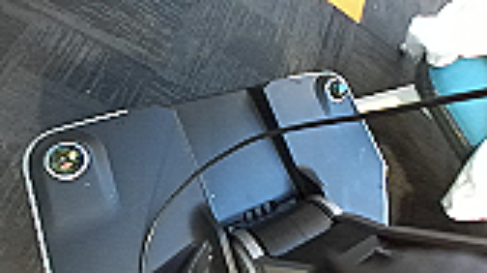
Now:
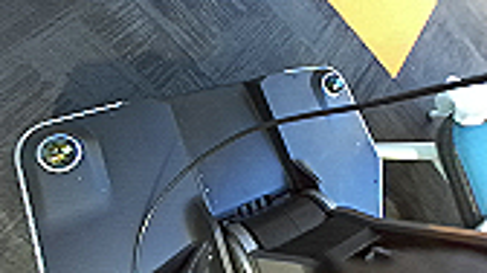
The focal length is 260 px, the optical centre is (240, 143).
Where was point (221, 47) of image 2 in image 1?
[179, 48]
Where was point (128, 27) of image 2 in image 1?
[76, 58]
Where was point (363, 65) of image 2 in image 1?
[326, 19]
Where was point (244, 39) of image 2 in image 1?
[200, 31]
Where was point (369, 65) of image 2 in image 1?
[331, 17]
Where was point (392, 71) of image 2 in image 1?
[355, 15]
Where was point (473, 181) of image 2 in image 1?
[458, 117]
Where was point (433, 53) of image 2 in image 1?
out of view
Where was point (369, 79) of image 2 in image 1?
[335, 32]
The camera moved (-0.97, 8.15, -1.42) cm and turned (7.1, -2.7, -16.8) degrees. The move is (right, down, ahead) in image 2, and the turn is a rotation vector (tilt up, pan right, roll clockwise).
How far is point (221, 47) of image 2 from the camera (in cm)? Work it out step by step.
Same point in image 1: (179, 48)
Lens distortion: small
With the camera's turn undone = (179, 48) rotated by (-7.1, 2.7, 16.8) degrees = (218, 72)
Shift in y = 72 - 47 = 25 px
Pixels from centre = 72 - 143 = -71 px
Depth = (focal length * move down - pixels from centre * move ahead) / shift = (260 * 8.15 - (-71) * (-1.42)) / 25 = (2119 - 100.82) / 25 = 2018.18 / 25 = 80.7 cm
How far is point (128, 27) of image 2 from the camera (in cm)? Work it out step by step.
Same point in image 1: (76, 58)
Lens distortion: small
With the camera's turn undone = (76, 58) rotated by (-7.1, 2.7, 16.8) degrees = (123, 55)
Shift in y = 55 - 27 = 28 px
Pixels from centre = 55 - 143 = -88 px
Depth = (focal length * move down - pixels from centre * move ahead) / shift = (260 * 8.15 - (-88) * (-1.42)) / 28 = (2119 - 124.96) / 28 = 1994.04 / 28 = 71.2 cm
